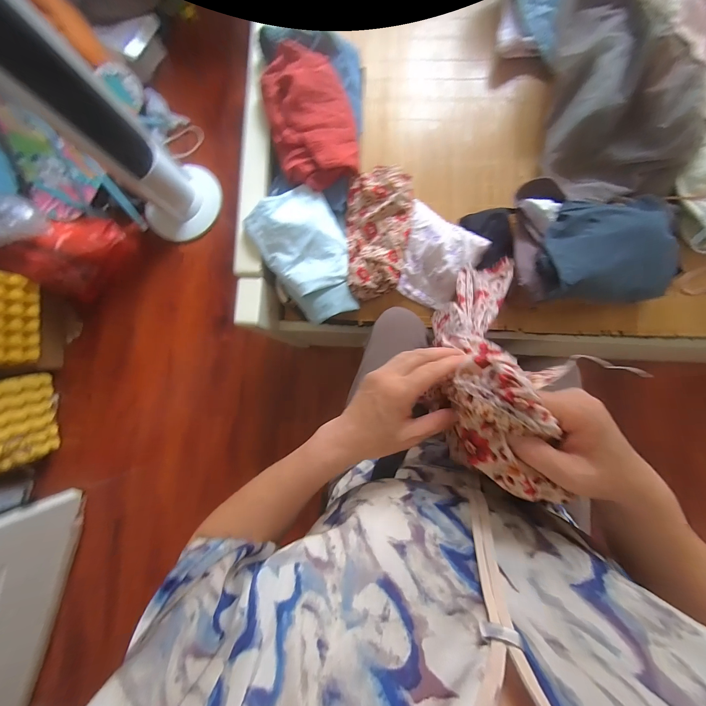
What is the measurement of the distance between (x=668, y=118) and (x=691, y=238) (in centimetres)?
22.2

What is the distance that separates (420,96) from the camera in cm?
68.0

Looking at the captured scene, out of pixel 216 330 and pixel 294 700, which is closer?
pixel 294 700

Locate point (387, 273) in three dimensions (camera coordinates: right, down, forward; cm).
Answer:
(7.0, -16.0, 60.2)

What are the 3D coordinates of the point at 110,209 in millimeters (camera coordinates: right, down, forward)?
(-949, -563, 1163)

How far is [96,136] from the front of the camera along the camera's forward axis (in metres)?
0.77

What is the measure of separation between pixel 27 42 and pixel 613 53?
115.4 centimetres

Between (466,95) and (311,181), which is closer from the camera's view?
(311,181)

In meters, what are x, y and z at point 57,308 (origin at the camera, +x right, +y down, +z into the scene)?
(-1.064, -0.159, 1.069)

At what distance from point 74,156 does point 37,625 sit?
1614 millimetres

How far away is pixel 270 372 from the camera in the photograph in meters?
1.15

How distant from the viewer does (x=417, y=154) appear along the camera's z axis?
0.66 meters

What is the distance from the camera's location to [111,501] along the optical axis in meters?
1.14

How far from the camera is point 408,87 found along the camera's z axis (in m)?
0.68

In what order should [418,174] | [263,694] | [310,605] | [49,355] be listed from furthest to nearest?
1. [49,355]
2. [418,174]
3. [310,605]
4. [263,694]

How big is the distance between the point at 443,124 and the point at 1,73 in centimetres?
92.1

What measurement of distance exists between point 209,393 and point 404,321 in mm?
867

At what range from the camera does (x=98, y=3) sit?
1.07m

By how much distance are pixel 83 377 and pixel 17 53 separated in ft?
3.11

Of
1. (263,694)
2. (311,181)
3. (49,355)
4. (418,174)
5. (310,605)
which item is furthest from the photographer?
(49,355)

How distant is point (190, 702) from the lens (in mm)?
161

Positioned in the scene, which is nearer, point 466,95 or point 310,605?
point 310,605

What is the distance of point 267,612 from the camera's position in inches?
8.00
